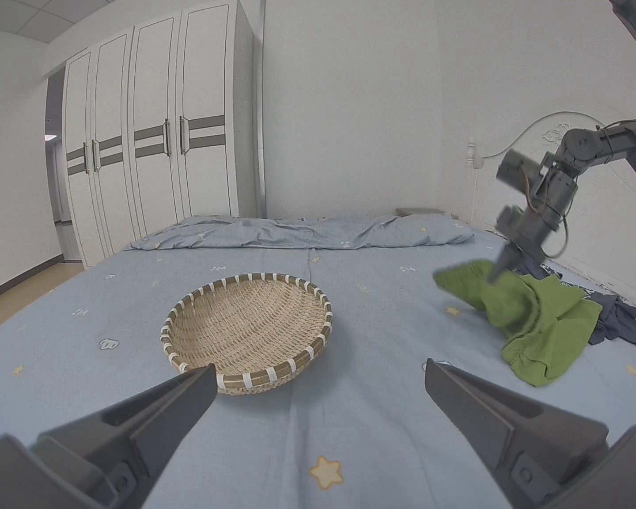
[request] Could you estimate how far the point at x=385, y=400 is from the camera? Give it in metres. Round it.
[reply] 0.27 m
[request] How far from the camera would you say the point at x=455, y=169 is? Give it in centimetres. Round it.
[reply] 155 cm
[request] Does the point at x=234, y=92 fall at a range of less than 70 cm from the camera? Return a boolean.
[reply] False
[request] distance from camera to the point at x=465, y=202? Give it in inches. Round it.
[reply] 55 in
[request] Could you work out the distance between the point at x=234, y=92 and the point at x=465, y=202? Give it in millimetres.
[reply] 1671 mm
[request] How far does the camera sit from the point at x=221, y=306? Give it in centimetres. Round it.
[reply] 45 cm
